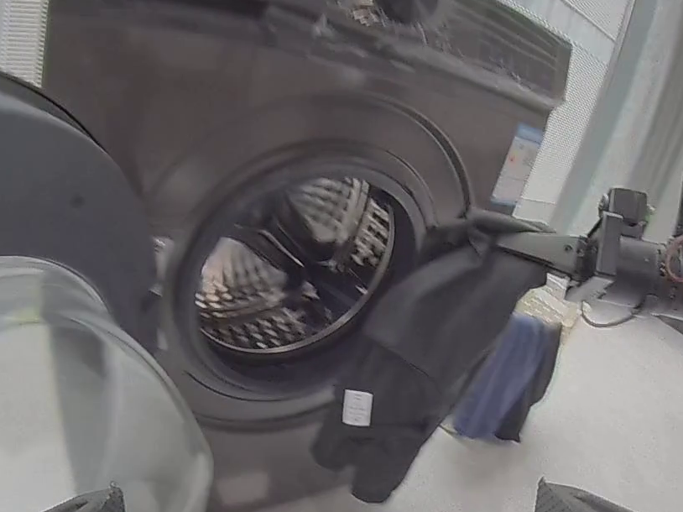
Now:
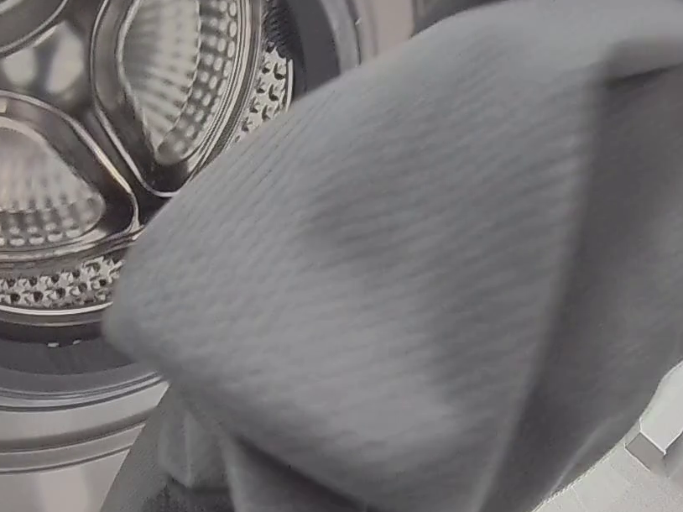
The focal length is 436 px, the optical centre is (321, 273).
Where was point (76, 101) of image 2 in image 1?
[264, 219]
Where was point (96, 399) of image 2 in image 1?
[300, 395]
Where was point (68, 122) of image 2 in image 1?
[261, 231]
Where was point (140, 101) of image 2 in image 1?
[303, 210]
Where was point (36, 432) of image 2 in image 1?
[269, 414]
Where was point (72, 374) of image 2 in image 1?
[289, 382]
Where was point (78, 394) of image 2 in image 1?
[292, 392]
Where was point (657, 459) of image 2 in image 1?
out of view
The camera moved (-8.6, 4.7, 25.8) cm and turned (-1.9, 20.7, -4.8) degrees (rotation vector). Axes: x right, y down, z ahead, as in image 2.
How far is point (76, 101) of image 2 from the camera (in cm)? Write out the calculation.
In image 1: (264, 219)
Lens distortion: too large to triangulate
Estimated depth ≈ 41.5 cm
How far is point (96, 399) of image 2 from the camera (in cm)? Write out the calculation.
In image 1: (300, 395)
Lens distortion: too large to triangulate
Estimated depth ≈ 28.5 cm
